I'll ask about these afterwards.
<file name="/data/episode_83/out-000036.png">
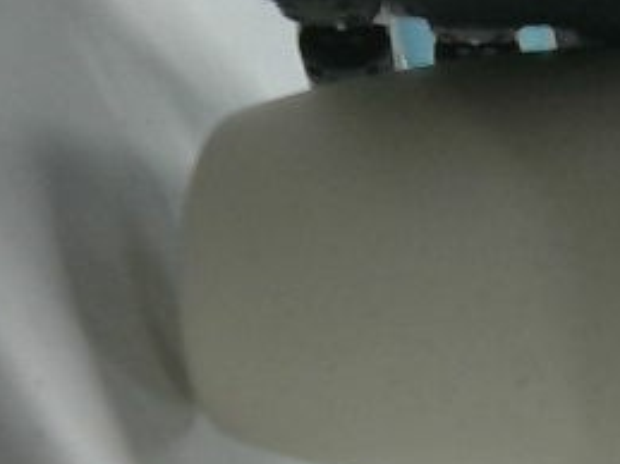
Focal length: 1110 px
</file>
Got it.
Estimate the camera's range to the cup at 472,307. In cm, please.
About 12.3 cm.
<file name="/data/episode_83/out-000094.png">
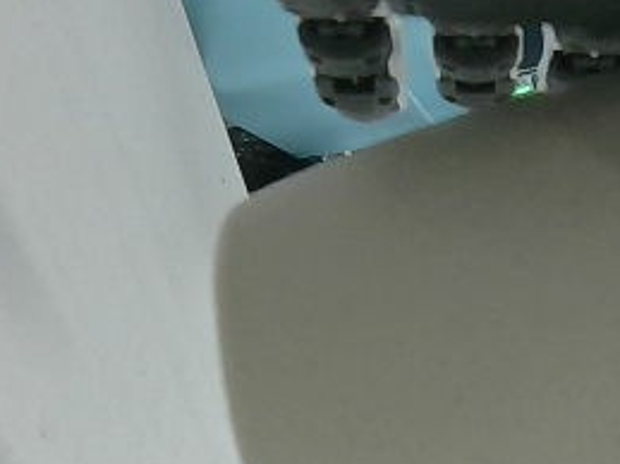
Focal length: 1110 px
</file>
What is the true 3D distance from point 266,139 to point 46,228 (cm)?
Somewhere around 33.4 cm.
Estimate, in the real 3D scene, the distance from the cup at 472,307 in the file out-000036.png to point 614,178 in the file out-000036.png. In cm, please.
Looks like 2.1 cm.
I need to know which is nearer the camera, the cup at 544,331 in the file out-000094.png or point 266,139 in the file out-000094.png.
The cup at 544,331 in the file out-000094.png is closest.
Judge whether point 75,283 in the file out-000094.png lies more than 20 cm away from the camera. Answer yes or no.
yes
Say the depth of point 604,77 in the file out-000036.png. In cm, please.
12.3 cm or so.
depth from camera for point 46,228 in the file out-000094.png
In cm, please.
It's about 36.0 cm away.
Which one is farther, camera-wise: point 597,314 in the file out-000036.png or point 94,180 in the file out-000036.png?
Point 94,180 in the file out-000036.png is further.
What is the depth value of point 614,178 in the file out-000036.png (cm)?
11.6 cm.
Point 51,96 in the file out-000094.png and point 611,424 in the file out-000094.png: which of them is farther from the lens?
Point 51,96 in the file out-000094.png, I'd say.
